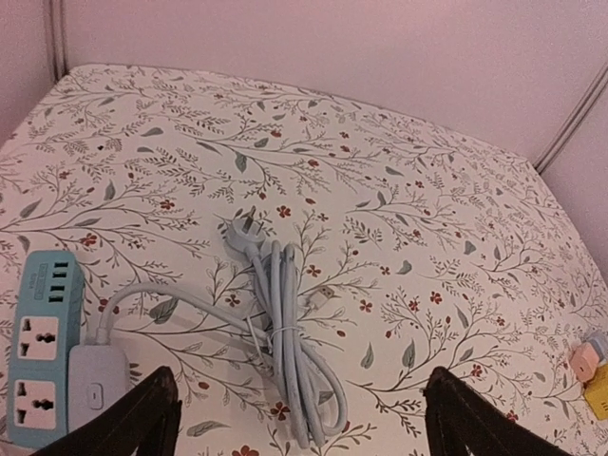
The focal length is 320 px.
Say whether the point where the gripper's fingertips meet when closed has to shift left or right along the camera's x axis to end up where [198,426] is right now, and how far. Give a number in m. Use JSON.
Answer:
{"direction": "left", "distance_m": 0.076}

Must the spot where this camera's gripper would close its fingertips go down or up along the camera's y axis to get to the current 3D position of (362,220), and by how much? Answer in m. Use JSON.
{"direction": "up", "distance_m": 0.056}

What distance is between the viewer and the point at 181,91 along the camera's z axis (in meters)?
0.472

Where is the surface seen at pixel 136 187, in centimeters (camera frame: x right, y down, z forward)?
(-18.1, -3.9, 32.5)

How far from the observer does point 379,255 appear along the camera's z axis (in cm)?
35.8

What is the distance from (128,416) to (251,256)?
0.224m

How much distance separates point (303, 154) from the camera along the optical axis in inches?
17.36

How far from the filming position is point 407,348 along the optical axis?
28.9 cm

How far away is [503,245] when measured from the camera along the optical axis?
0.442m

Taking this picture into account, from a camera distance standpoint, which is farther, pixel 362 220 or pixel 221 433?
pixel 362 220

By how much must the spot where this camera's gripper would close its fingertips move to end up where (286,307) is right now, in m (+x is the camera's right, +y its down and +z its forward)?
(-0.012, 0.012, 0.151)

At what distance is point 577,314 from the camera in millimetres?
391

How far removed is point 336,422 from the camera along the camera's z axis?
0.225 metres

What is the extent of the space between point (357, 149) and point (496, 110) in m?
0.424

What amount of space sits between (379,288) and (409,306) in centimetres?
3.9

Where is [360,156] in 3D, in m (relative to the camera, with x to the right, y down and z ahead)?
(0.090, -0.101, 0.478)

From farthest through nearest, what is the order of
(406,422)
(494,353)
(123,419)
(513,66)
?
(513,66)
(494,353)
(406,422)
(123,419)

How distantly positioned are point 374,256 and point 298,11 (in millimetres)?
417

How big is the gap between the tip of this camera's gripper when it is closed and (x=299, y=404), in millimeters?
136

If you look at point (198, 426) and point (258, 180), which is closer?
point (198, 426)

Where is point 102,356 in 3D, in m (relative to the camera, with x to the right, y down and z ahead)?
(-0.142, 0.095, 0.188)

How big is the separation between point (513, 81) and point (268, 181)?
609mm

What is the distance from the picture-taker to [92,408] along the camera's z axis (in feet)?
0.528

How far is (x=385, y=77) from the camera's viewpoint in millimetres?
573

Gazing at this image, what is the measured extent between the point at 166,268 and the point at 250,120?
0.273 m

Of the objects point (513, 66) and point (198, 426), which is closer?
point (198, 426)

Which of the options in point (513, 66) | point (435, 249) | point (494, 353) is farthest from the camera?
point (513, 66)
